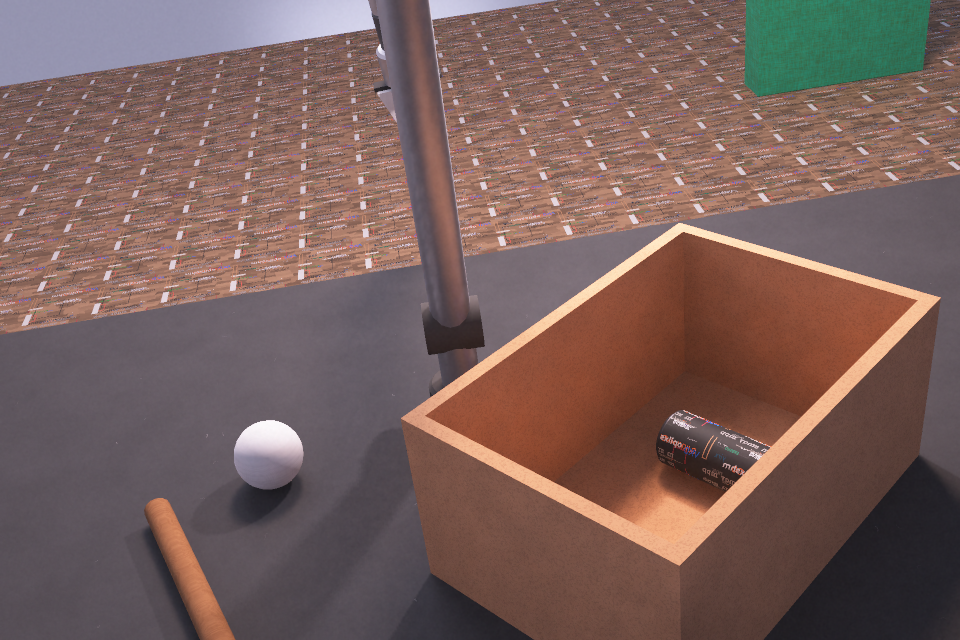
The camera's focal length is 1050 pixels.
* **extra camera distance the surface at x=653, y=403 compared to the surface at x=214, y=599:** 183 mm.
* **extra camera distance the surface at x=630, y=3 compared to the surface at x=516, y=399:** 4079 mm.
* **extra camera distance the surface at x=59, y=361 compared to the ball at x=268, y=455:** 288 mm.
* **the surface at x=619, y=443 depth value:** 1028 mm.
* **est. distance the ball at x=268, y=455 to the surface at x=653, y=403:** 387 mm.
* **range the surface at x=619, y=443 to the surface at x=516, y=399:** 168 mm.
* **the surface at x=89, y=469 camera distance:** 1095 mm.
